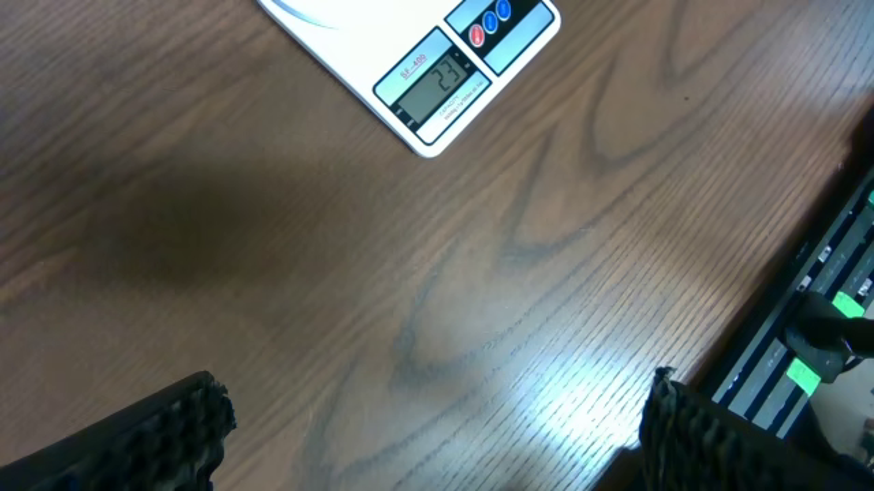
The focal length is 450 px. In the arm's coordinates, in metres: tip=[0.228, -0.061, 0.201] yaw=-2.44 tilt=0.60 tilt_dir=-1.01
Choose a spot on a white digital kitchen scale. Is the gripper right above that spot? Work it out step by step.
White digital kitchen scale: at (426, 55)
Going straight down, the gripper lands at: (408, 336)
Offset right in the picture ≈ 0.007 m
Offset up in the picture ≈ 0.191 m
Picture right, in the arm's axes = (cos(yaw), sin(yaw)) = (cos(-2.44), sin(-2.44)) = (-0.764, -0.645)
Picture up, in the arm's axes = (-sin(yaw), cos(yaw)) = (0.645, -0.764)
Move = offset right × picture right + offset up × picture up = 0.007 × (-0.764, -0.645) + 0.191 × (0.645, -0.764) = (0.118, -0.150) m
Target = tip + move = (0.228, -0.061) + (0.118, -0.150) = (0.346, -0.211) m
Length of the move = √(0.118² + (-0.150)²) = 0.191 m
Lined up (within 0.02 m)? 0.191 ≥ 0.02, so no
